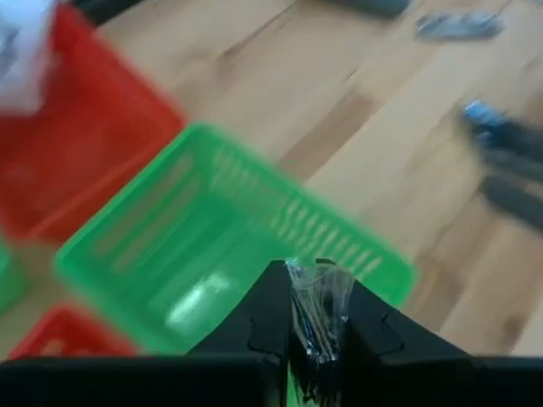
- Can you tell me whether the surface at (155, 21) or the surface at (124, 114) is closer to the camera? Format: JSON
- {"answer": "surface at (124, 114)"}
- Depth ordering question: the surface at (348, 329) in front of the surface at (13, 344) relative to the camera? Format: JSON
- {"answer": true}
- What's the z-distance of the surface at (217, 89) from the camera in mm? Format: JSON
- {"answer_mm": 309}
